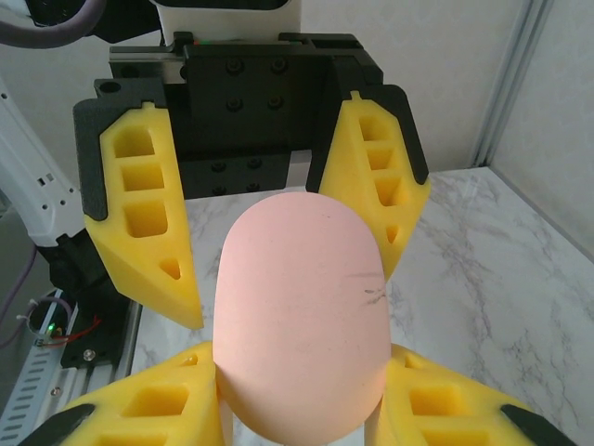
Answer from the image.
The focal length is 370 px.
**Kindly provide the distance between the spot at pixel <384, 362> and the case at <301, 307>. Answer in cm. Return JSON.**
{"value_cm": 2.1}

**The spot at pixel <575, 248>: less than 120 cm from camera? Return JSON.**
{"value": true}

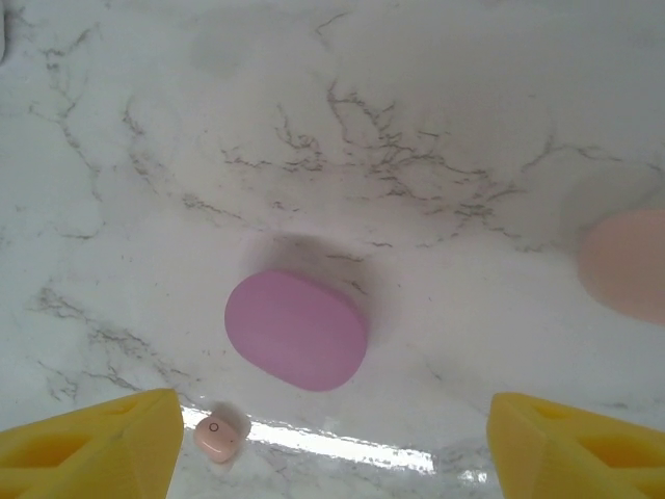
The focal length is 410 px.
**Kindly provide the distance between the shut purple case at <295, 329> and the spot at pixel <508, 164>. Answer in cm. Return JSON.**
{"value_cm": 10.9}

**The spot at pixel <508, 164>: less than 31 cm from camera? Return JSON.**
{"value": true}

